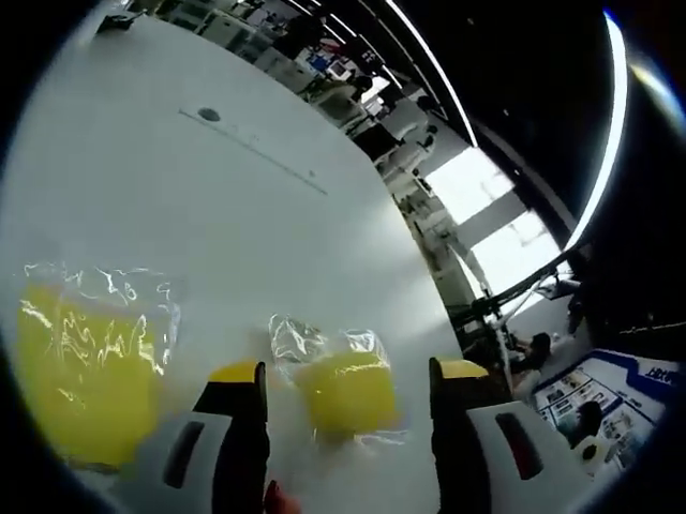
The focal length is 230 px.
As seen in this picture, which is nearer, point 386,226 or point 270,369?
point 270,369

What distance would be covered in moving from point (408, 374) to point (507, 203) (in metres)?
5.19

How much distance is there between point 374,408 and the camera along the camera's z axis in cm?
15.6

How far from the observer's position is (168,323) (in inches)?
4.33

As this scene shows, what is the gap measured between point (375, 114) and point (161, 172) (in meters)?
3.71

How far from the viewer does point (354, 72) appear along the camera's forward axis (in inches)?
95.49

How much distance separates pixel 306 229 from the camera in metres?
0.29

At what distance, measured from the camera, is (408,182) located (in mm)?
4336

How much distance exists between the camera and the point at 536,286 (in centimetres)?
59.9

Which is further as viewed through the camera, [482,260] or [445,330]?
[482,260]

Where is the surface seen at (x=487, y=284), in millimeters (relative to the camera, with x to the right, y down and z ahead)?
(2762, 527, 3867)

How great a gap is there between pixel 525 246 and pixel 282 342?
5.01m

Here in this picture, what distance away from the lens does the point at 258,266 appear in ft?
0.66

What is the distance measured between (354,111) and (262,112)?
2.05 metres

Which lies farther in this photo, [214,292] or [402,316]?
[402,316]

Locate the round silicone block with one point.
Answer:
(345, 391)

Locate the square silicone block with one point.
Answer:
(81, 368)

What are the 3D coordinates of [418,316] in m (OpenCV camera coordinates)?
(0.145, 0.120, 0.439)

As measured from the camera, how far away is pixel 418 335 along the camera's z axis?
0.39m
